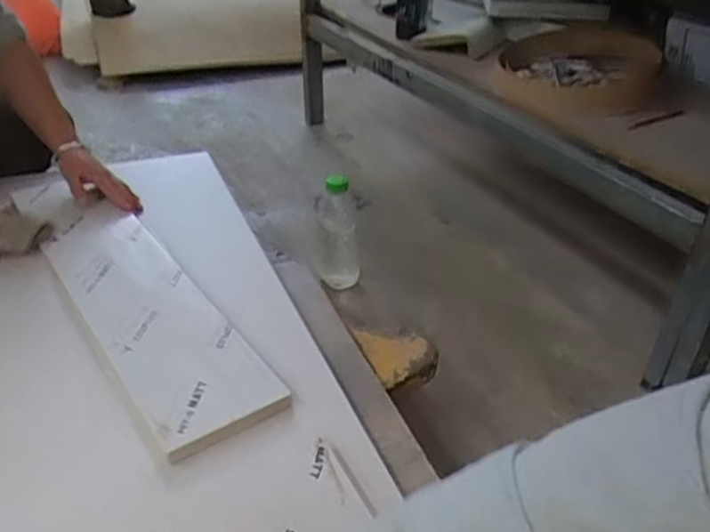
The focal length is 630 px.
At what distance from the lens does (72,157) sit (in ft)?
3.289

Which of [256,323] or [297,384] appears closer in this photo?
[297,384]

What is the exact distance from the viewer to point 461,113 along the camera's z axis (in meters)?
1.184

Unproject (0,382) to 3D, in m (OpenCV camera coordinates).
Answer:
(-0.407, 0.134, 0.719)

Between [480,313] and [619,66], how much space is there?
1.957ft

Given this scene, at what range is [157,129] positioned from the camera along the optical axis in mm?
1730

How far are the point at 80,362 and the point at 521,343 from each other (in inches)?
27.46

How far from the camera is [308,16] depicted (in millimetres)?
1576

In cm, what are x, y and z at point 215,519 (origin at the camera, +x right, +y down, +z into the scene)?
(-12.8, 23.3, 57.4)

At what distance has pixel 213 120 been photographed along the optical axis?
177.2 cm

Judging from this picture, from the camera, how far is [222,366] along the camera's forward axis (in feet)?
2.428

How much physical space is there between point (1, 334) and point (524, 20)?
4.120 feet

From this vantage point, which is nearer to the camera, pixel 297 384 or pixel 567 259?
pixel 297 384

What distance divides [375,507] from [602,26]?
1.140 metres

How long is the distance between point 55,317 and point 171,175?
0.435 meters

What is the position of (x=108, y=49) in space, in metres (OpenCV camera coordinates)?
(-0.753, -0.661, 1.910)

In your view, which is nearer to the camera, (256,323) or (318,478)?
(318,478)

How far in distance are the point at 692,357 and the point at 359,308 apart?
1.754 ft

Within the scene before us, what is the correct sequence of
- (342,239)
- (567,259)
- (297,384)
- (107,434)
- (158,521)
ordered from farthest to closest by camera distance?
(567,259), (342,239), (297,384), (107,434), (158,521)

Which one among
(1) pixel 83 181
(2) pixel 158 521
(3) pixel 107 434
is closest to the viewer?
(2) pixel 158 521

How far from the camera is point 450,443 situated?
89.9 cm

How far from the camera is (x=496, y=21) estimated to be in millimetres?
1427

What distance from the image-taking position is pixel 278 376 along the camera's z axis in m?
0.740
